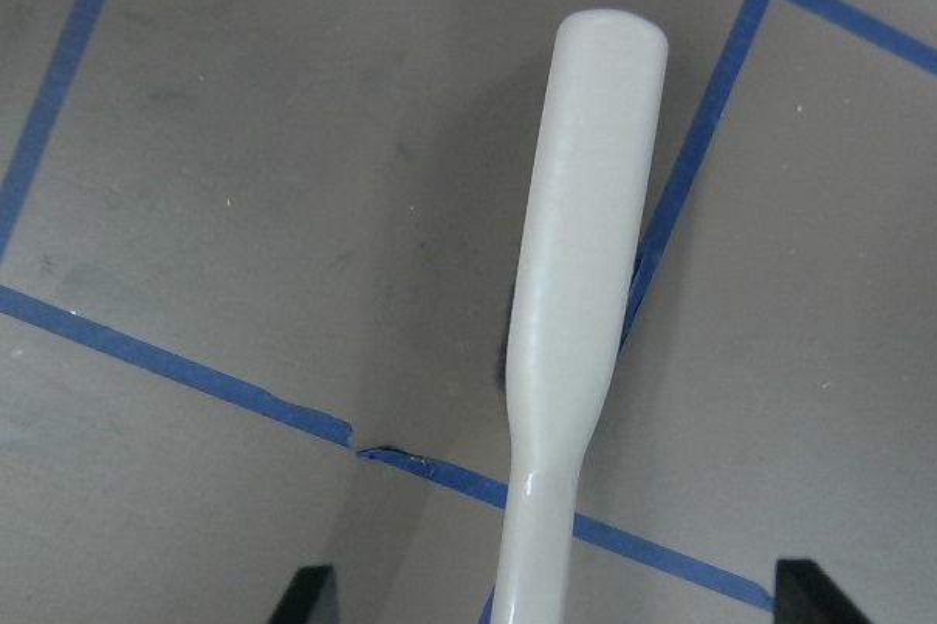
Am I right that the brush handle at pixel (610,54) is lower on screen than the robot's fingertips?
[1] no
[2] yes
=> [1] no
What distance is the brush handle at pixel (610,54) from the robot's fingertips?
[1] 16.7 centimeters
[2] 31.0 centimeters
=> [1] 16.7 centimeters
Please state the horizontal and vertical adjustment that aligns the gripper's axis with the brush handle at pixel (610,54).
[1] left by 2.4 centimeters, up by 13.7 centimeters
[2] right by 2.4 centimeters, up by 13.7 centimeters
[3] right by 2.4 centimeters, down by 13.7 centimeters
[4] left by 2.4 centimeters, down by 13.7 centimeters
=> [2] right by 2.4 centimeters, up by 13.7 centimeters
